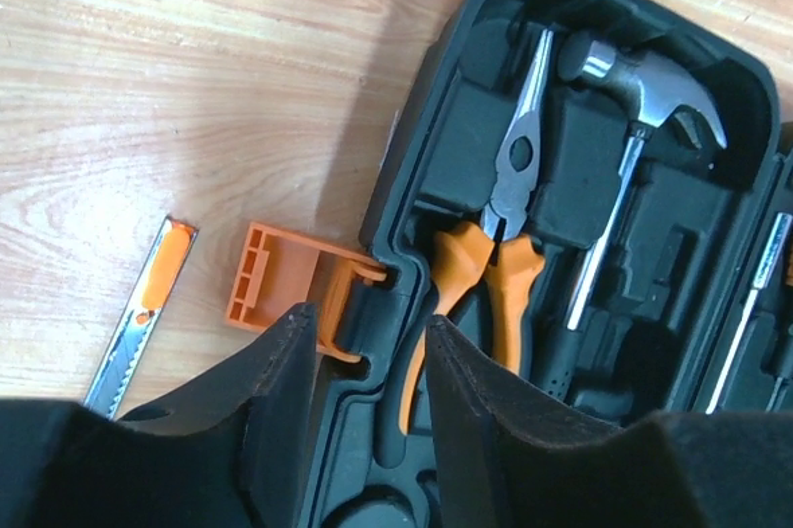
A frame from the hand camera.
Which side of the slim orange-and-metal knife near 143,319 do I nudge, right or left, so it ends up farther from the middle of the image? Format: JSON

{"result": "right"}

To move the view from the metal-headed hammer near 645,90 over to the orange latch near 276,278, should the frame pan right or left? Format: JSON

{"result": "left"}

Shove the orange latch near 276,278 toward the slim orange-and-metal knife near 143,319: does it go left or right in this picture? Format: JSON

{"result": "left"}

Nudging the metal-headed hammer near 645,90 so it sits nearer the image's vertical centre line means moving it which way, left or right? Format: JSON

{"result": "left"}

